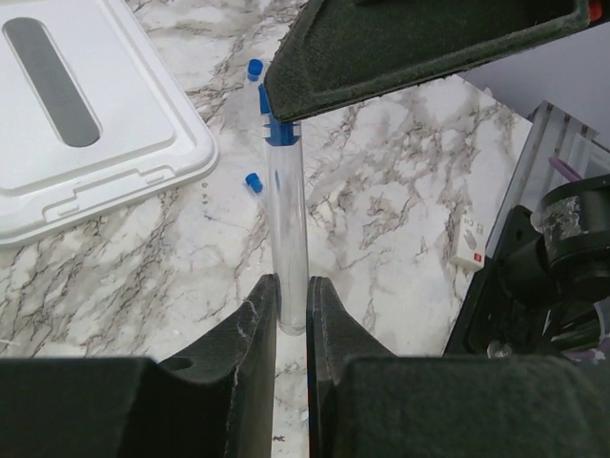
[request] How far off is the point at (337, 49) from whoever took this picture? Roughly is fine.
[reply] ~4 inches
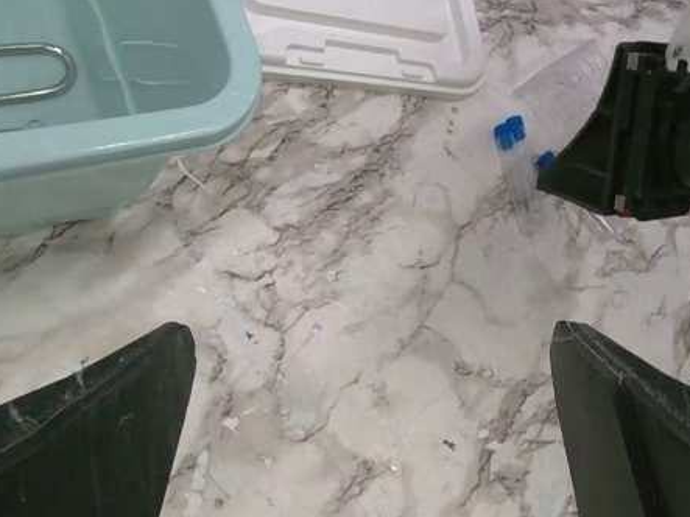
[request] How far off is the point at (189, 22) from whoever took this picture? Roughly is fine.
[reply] ~10 inches
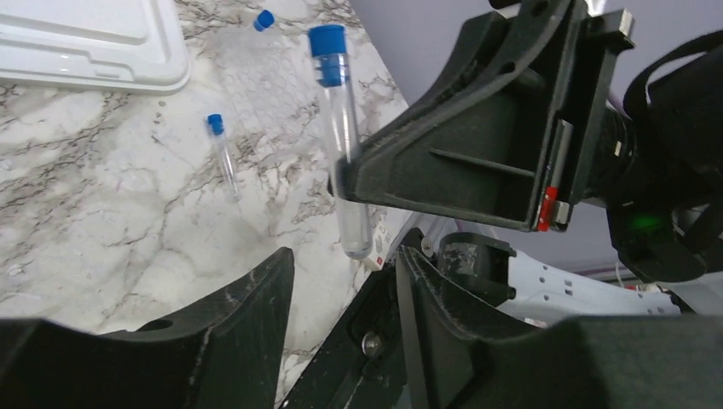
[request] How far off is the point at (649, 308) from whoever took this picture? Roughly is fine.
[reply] ~16 inches
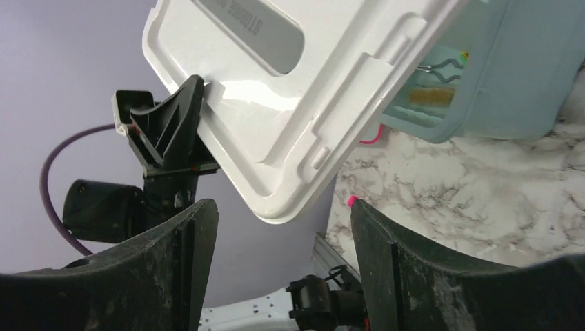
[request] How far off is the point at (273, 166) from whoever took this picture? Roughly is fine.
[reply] ~8 inches
